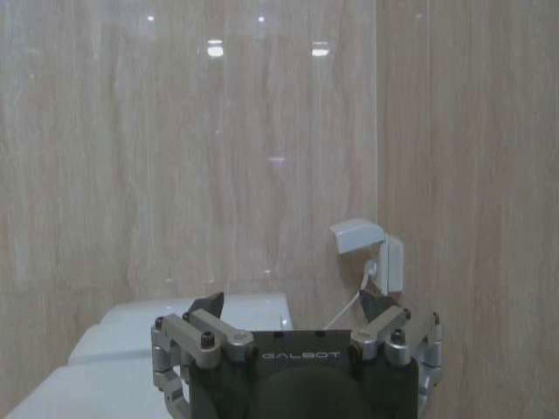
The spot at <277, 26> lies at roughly 30.1 inches from the camera.
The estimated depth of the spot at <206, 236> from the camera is 31.1 inches.
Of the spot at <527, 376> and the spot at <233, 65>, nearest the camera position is the spot at <527, 376>.
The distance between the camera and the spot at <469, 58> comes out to 17.6 inches.
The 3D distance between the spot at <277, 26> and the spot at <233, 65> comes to 5.6 inches.
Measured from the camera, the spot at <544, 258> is 13.0 inches away.
